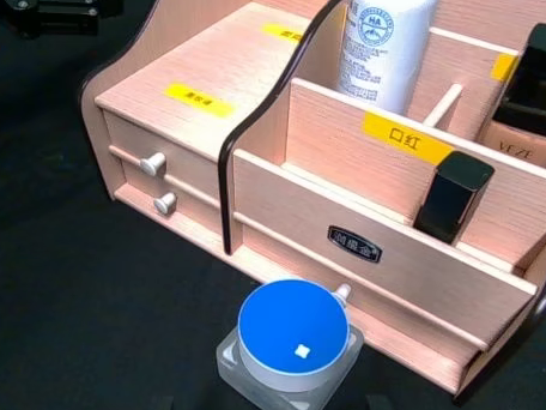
Looking at this photo, what's the depth of the bottle located at (392,6) in centimeters? Tell me briefly.
22.2 cm or so.
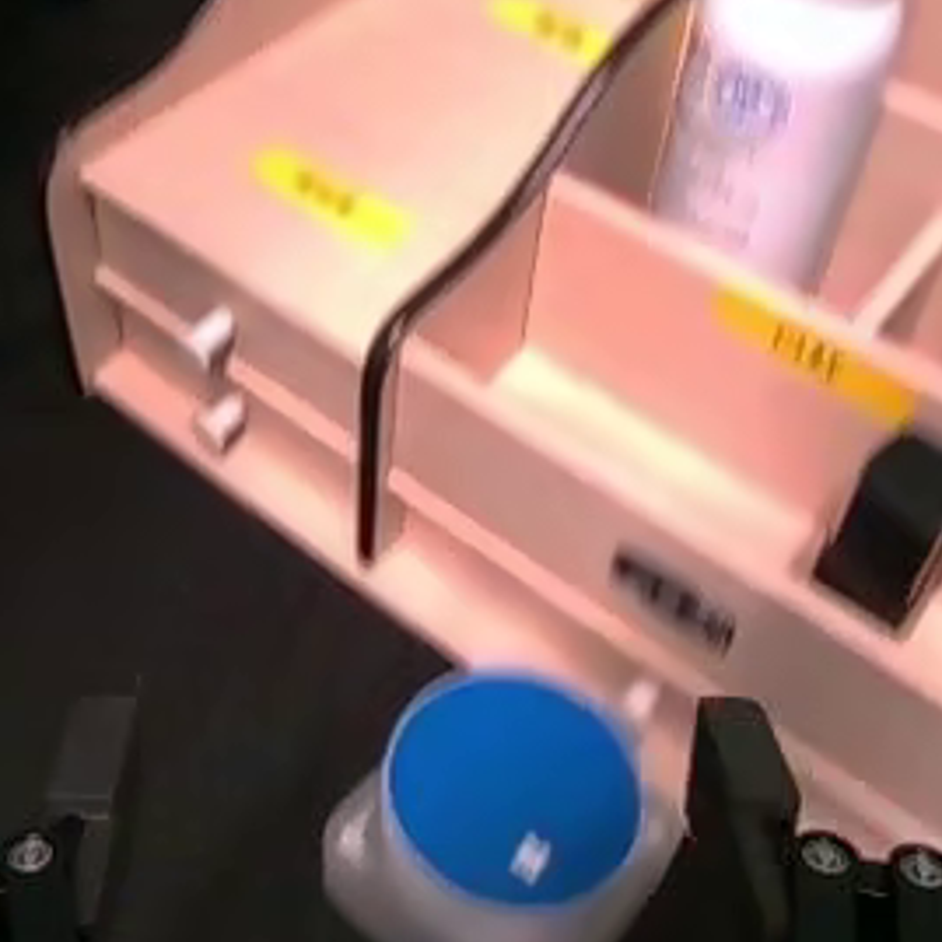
Looking at this photo, what's the depth of the round blue lid in centimeters? Tell me briefly.
27.9 cm or so.
